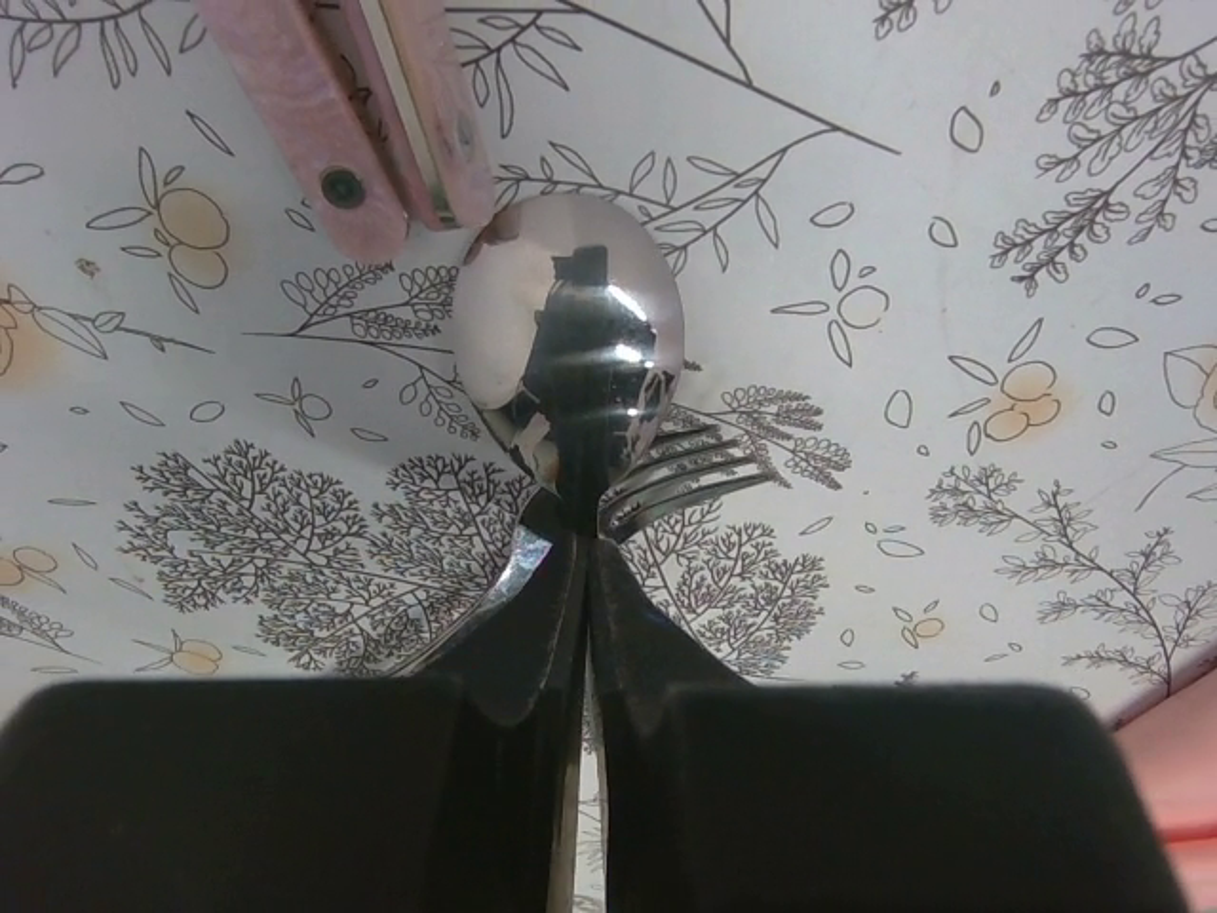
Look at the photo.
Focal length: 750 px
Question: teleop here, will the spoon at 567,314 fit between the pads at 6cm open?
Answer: yep

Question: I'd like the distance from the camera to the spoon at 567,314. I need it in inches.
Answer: 4.6in

